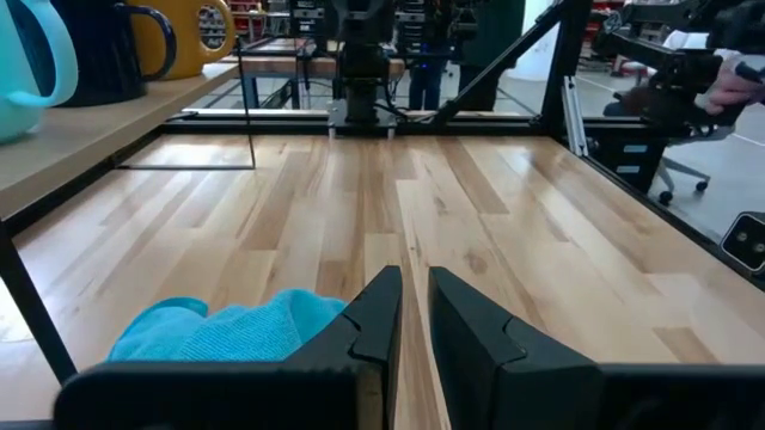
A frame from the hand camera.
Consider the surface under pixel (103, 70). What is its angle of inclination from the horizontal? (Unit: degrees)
90

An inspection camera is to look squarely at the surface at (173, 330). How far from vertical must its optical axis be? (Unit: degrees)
22

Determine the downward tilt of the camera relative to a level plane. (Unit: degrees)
29

